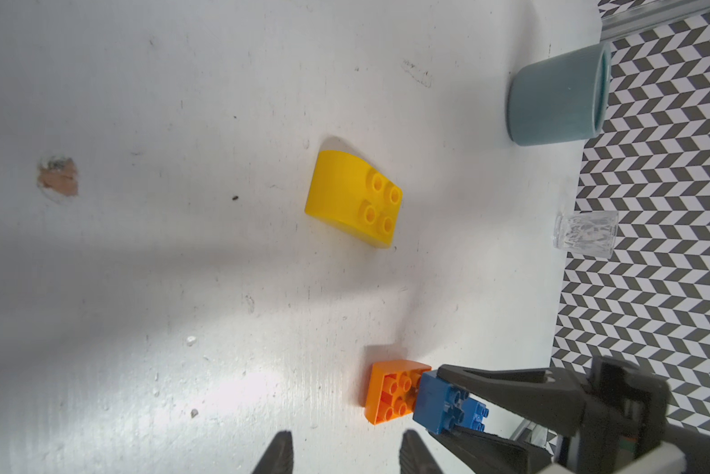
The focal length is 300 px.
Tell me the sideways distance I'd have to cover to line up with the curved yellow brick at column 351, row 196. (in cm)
Right: 1.3 cm
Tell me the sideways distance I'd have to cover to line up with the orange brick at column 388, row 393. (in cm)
Right: 4.0 cm
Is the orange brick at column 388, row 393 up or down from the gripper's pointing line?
Down
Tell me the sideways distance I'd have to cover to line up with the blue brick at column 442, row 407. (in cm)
Right: 7.4 cm
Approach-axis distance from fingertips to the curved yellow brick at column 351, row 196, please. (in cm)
9.4 cm
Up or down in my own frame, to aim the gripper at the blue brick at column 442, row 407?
Down
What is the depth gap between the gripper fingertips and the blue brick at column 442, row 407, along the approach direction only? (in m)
0.074 m
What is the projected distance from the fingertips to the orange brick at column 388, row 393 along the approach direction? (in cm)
8.1 cm
